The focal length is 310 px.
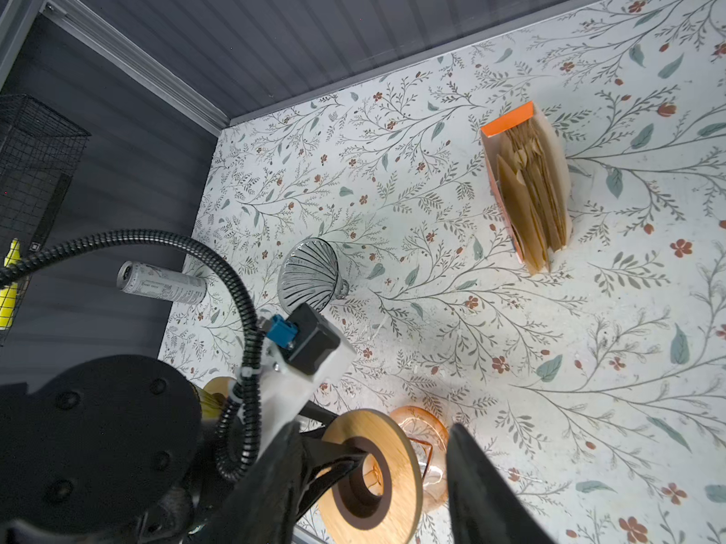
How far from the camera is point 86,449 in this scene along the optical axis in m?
0.113

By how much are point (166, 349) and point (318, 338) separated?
0.682 metres

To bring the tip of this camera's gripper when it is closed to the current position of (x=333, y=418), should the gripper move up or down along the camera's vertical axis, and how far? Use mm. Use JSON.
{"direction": "down", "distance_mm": 78}

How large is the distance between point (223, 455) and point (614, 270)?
0.388 m

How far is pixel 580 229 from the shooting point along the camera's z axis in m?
0.340

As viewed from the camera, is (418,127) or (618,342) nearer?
(618,342)

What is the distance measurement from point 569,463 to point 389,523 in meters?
0.200

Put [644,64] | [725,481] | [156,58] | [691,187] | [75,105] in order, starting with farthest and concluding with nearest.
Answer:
[156,58] > [75,105] > [644,64] > [691,187] > [725,481]

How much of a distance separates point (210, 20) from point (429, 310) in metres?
0.649

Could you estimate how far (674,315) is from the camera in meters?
0.283

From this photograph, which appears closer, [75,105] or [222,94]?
[75,105]

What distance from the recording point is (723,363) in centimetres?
26.0

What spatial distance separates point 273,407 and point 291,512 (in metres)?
0.114

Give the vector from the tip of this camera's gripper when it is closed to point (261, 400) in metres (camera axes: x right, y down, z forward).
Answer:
(-0.063, 0.024, 0.092)

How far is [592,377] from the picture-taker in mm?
306

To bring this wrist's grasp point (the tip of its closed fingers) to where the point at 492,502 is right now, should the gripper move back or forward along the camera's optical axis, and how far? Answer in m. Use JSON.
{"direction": "back", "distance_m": 0.030}

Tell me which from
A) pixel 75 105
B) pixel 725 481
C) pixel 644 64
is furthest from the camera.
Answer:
pixel 75 105

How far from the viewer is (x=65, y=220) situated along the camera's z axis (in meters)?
0.619

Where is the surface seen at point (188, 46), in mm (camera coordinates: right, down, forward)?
(-366, -447, 648)

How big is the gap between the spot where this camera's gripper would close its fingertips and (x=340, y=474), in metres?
0.193

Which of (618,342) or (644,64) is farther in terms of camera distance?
(644,64)

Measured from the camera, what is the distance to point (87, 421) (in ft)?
0.383

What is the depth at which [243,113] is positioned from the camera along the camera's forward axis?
32.76 inches

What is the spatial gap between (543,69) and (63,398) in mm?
552

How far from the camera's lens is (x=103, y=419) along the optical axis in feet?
0.392

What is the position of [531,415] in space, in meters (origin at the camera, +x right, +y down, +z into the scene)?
(0.182, 0.145, 0.326)

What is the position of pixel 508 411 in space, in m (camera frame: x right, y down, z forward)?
(0.163, 0.145, 0.338)
